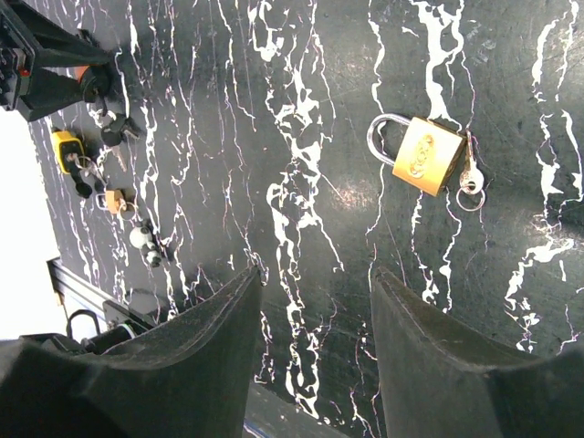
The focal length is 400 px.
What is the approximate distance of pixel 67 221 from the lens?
2.204 feet

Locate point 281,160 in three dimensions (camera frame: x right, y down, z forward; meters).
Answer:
(-0.008, -0.046, 0.310)

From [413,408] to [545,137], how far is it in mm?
166

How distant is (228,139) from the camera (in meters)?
0.35

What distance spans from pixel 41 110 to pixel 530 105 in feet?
1.53

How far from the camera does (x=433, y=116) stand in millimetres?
221

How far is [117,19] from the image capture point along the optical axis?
1.377 feet

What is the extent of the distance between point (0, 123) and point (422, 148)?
2.384ft

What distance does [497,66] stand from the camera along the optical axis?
0.630ft

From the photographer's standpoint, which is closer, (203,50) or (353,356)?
(353,356)

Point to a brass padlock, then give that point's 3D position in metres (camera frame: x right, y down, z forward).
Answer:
(426, 155), at (0.076, -0.036, 0.218)

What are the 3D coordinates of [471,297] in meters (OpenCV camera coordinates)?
(0.109, 0.047, 0.231)

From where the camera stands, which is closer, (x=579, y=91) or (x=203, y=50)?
(x=579, y=91)

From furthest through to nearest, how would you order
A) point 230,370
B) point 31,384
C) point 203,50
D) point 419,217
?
1. point 203,50
2. point 419,217
3. point 230,370
4. point 31,384

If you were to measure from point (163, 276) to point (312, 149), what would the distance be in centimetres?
29.4

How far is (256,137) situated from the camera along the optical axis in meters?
0.32

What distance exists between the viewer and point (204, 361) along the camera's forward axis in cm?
7.8

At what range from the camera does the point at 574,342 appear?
19.8cm
